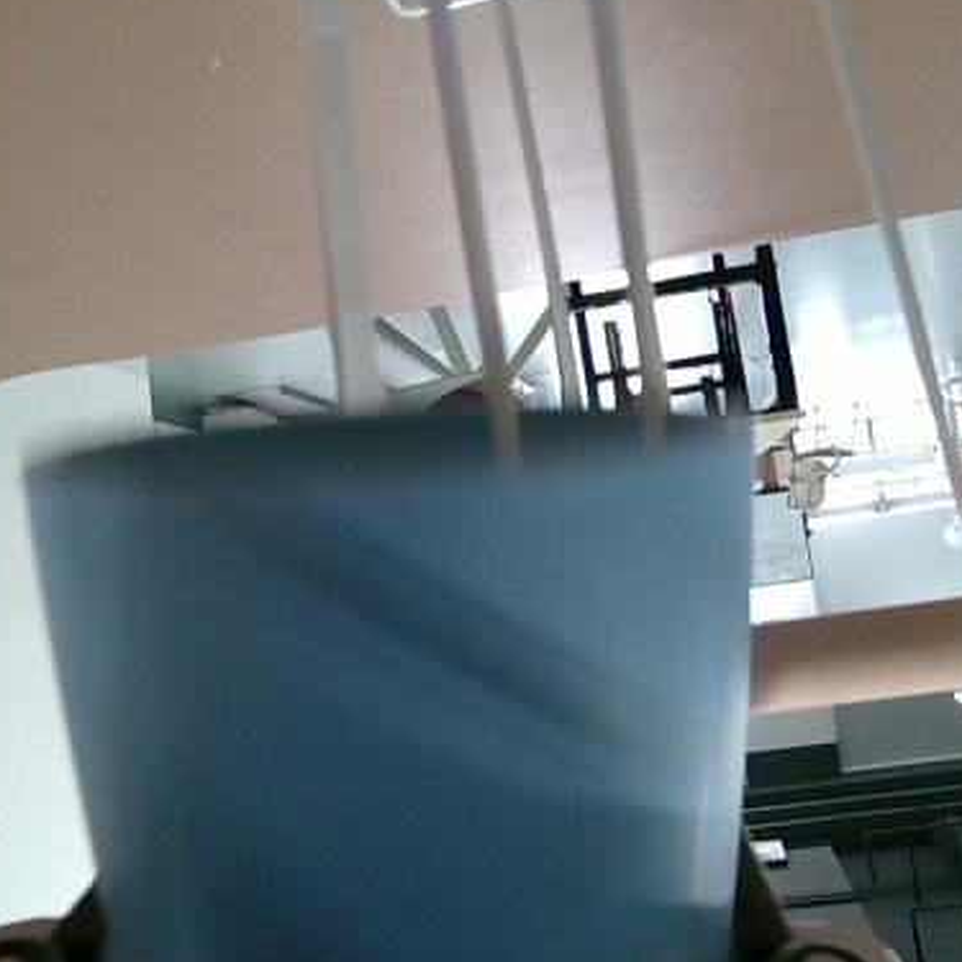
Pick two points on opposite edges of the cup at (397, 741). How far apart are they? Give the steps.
True span ~ 7.1 cm
Edge pixels: (70, 741), (742, 741)
Apparent span = 742 - 70 = 672 px
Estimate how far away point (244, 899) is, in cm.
9.5
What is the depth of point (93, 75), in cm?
27.1
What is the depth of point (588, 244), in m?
0.486
